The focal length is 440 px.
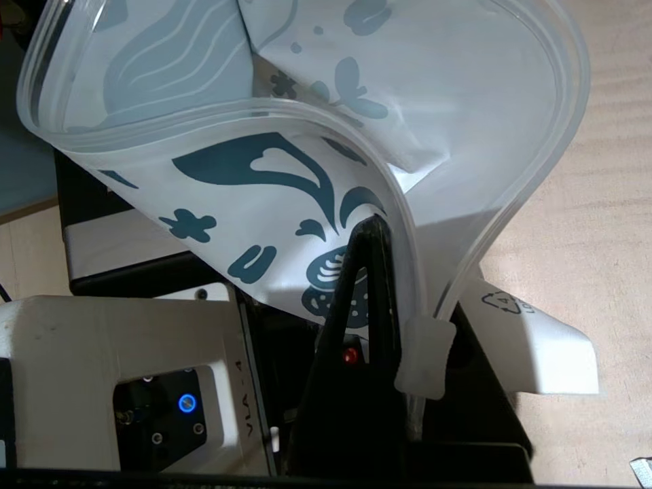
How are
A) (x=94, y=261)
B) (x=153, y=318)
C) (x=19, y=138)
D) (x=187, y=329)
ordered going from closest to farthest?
(x=153, y=318)
(x=187, y=329)
(x=94, y=261)
(x=19, y=138)

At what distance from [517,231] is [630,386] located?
0.284ft

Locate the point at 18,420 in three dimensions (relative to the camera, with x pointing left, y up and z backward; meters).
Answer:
(0.103, -0.059, -0.152)

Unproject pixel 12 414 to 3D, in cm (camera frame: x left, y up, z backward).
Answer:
(10.4, -5.7, -15.0)

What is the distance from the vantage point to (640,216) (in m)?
0.204

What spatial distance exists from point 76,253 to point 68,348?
0.853 feet

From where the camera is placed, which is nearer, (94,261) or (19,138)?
(94,261)

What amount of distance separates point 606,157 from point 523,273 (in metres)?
0.072

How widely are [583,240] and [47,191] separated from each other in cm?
128.1

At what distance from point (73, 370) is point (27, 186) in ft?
3.759

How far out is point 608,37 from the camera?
22.1 cm

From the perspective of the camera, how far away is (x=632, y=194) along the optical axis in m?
0.206

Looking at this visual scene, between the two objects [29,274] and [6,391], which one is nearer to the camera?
[6,391]

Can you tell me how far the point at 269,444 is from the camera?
1.238 feet

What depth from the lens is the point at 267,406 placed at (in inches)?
15.21

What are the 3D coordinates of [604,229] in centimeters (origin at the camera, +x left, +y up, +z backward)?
(-13.5, 0.7, -20.6)

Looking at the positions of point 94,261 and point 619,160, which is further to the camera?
point 94,261

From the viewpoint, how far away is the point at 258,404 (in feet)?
1.255

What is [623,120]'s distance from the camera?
213 millimetres

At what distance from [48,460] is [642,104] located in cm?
30.1

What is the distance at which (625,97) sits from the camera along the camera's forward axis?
21.4 cm

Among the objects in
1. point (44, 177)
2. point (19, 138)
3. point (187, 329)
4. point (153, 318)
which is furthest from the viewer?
point (44, 177)

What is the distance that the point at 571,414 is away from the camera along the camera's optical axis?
0.643 feet
